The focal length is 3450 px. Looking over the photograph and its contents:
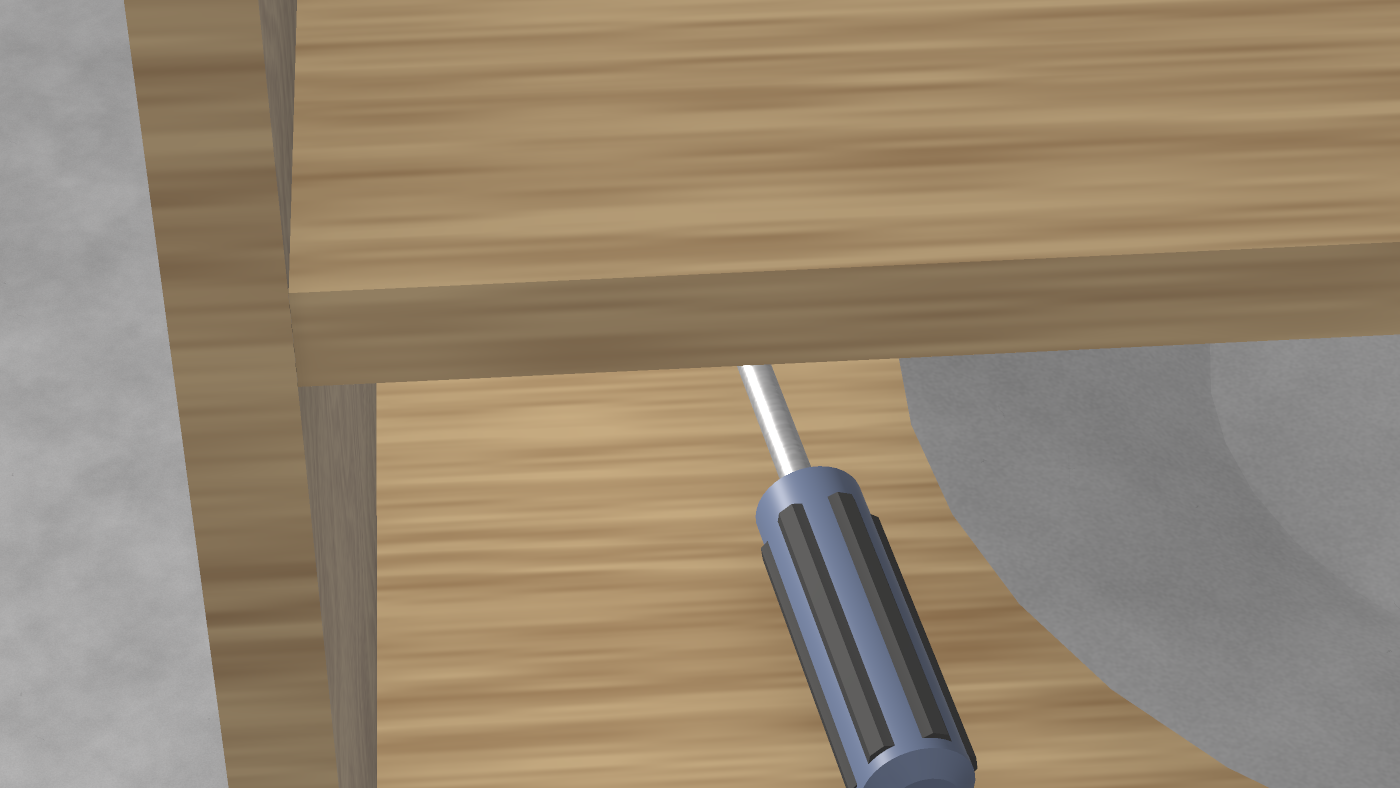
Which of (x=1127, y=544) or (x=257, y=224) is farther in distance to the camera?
(x=1127, y=544)

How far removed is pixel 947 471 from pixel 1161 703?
5.6cm

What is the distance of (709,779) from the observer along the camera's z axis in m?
0.498

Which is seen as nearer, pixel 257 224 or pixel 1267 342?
pixel 257 224

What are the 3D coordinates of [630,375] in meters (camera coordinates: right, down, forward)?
(-0.011, -0.003, 0.566)

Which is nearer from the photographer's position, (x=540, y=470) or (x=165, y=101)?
(x=165, y=101)

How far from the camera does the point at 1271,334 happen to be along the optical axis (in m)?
0.365

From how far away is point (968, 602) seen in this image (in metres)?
0.526

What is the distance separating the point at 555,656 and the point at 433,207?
16.6 cm

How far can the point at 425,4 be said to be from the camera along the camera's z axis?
15.38 inches

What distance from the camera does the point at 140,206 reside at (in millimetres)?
2090

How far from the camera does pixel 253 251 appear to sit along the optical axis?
0.347 meters

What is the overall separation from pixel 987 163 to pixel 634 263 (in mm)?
41

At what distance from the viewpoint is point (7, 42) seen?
7.286 feet

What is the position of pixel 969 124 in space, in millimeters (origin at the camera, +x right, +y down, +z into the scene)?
(29, -29, 373)

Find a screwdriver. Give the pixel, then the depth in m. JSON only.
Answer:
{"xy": [852, 618], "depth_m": 0.499}

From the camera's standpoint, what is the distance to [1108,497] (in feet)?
1.729

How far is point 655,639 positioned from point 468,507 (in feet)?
0.137
